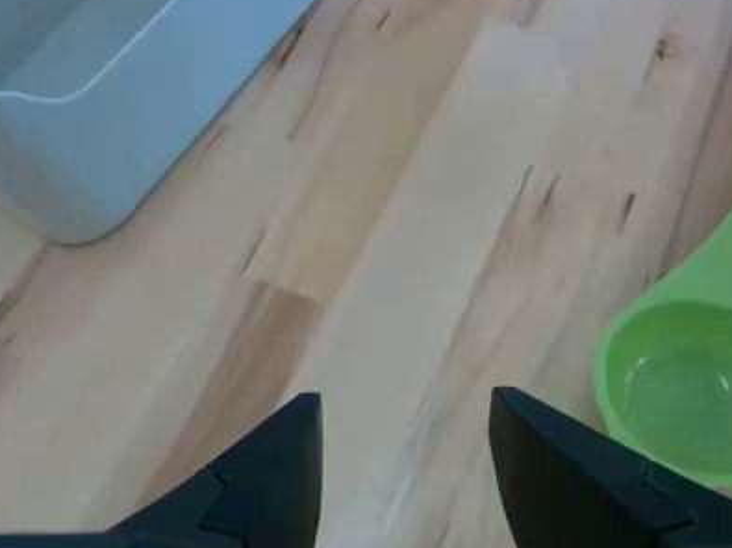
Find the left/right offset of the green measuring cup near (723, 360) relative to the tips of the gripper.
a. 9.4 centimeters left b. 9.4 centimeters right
b. 9.4 centimeters right
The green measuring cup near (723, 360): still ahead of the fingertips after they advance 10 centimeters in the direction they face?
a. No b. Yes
a. No
